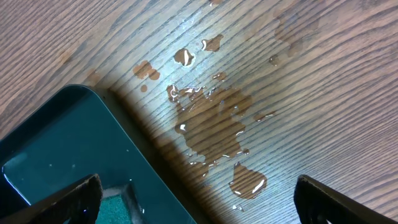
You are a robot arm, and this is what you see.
Query: Measure how far the puddles at (212, 125) is from the gripper's fingertips. Answer in millimetres.
Result: I estimate 113 mm.
